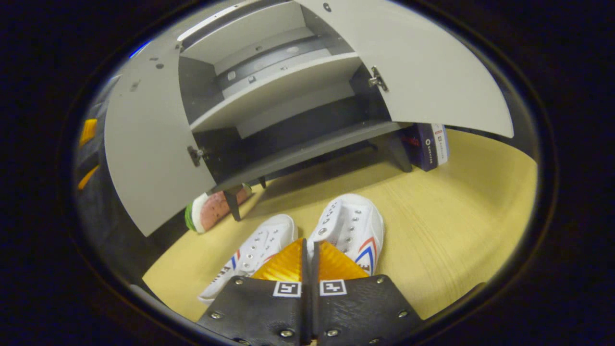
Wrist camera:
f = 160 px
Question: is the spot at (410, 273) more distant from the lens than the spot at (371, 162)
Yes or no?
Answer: No.

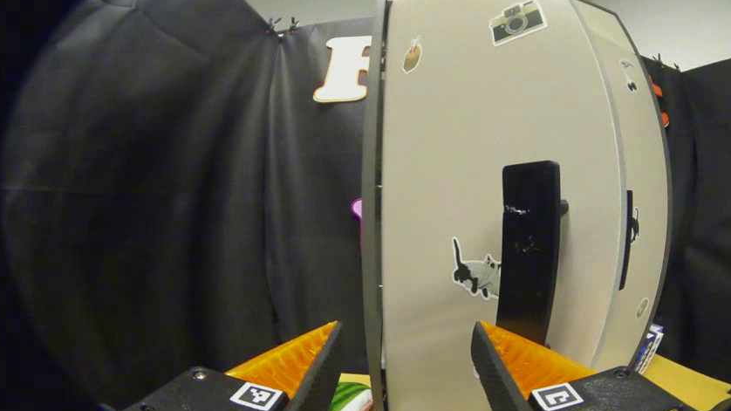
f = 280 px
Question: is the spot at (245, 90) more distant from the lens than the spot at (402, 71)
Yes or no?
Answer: Yes.

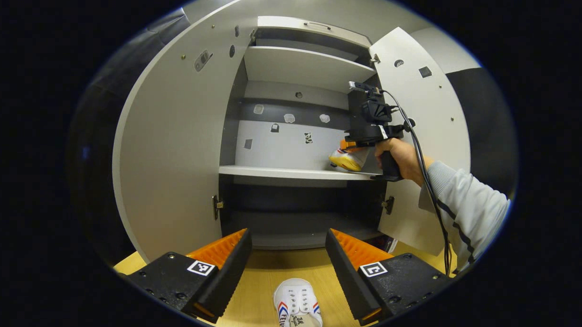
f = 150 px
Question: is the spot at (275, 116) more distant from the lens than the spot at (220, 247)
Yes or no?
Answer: Yes.

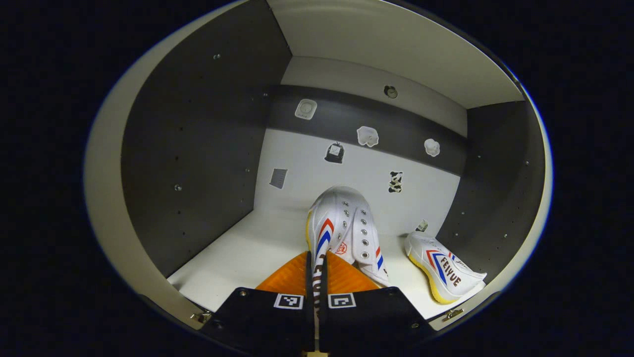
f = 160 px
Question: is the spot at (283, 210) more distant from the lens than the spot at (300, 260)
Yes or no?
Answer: Yes.

